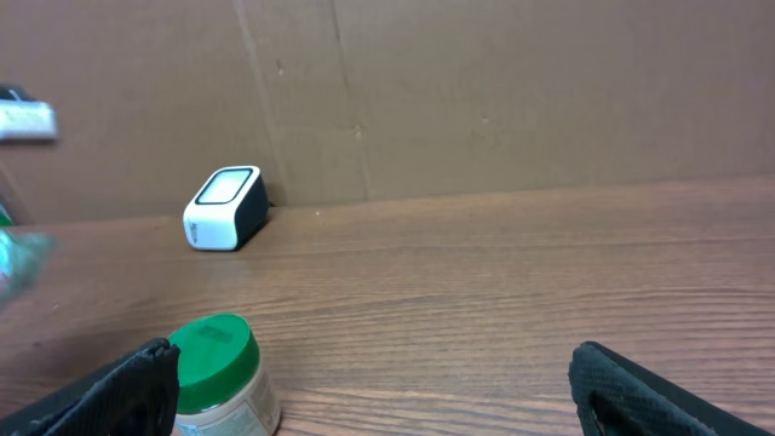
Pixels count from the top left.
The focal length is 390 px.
Does reaching the jar mean moving the hand left or right?
A: left
B: right
A
The jar: how far above or below the gripper axis, as the wrist camera sees it?
A: 14 cm down
B: 14 cm up
A
What advance is still needed to bring the fingertips level with the jar?
A: 10 cm
B: 6 cm
A
